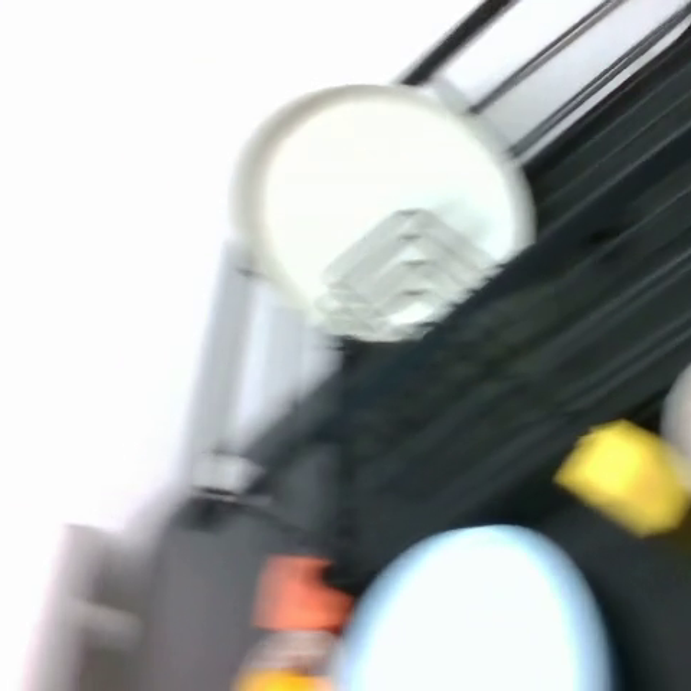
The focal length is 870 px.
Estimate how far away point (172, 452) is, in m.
0.918
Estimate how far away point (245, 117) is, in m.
0.677
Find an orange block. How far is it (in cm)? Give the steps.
Position in the image: (294, 596)
Endpoints: (302, 557), (302, 628)
Size in pixels = 628 - 557 = 71 px
Physical size ≈ 4.6 cm
Depth = focal length · physical size / size in pixels = 870 · 4.6 / 71 = 56.4 cm
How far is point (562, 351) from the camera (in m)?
0.545
